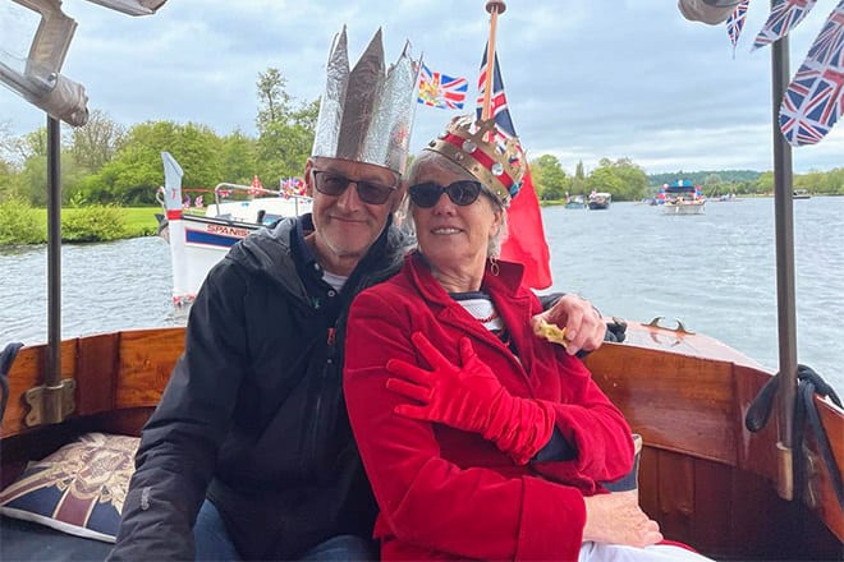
**Question:** Is the silver paper crown near column 367, row 106 nearer the camera than the red glove near column 471, row 400, or is it the reverse?
**Answer:** The red glove.

**Question:** Does the silver paper crown near column 367, row 106 measure less than 40 cm from side to side? Yes or no?
**Answer:** Yes.

**Question:** How wide is the red glove near column 471, row 400 from the gripper's point of view?
**Answer:** 9.9 cm.

